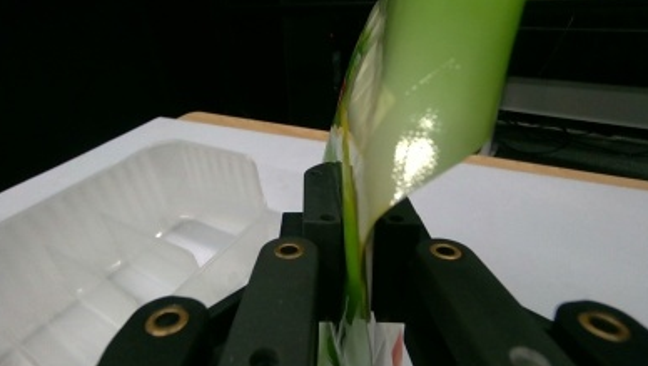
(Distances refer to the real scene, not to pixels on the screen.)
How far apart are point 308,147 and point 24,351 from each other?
0.374 m

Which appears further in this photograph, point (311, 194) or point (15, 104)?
point (15, 104)

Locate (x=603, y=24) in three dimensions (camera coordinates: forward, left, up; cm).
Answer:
(137.2, -104.7, 59.5)

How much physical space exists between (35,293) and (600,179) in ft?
1.822

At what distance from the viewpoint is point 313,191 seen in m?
0.093

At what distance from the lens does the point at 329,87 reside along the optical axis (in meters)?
1.622

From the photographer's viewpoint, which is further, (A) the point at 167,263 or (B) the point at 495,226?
(B) the point at 495,226

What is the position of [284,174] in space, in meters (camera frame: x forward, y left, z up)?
(0.465, 0.051, 0.011)

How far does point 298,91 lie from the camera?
1.508m

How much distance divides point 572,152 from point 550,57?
449mm

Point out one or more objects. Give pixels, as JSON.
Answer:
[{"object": "packet", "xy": [430, 89]}]

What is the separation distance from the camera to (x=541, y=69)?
1526 millimetres

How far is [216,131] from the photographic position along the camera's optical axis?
605 millimetres

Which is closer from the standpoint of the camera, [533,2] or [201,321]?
[201,321]

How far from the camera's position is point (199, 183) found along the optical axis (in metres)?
0.364

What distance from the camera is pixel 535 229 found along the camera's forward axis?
34.0 centimetres

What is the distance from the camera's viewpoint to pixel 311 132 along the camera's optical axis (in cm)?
60.1

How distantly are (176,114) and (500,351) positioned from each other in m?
1.525
